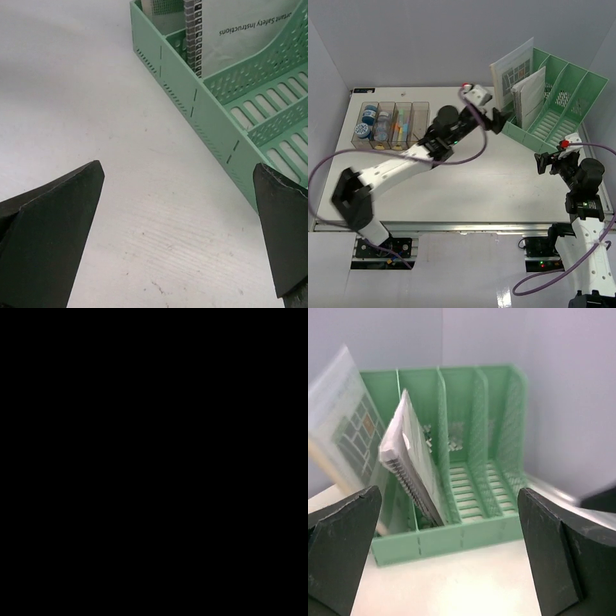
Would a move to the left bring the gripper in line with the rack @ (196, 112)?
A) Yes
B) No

B

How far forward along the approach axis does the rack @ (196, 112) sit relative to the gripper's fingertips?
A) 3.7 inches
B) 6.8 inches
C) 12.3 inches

B

